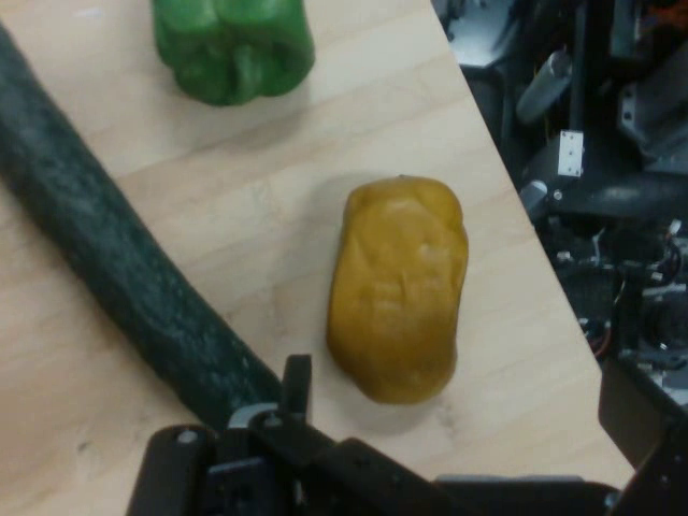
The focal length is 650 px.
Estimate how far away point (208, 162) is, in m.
0.305
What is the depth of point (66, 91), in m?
0.308
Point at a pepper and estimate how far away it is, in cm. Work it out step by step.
Position in the image: (232, 51)
Opposite edges: (158, 52), (314, 52)
Size in the image = 314 - 158 = 156 px
Real size ≈ 6.5 cm
Depth = focal length · real size / size in the image = 650 · 6.5 / 156 = 27.1 cm
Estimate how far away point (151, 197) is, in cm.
30.2
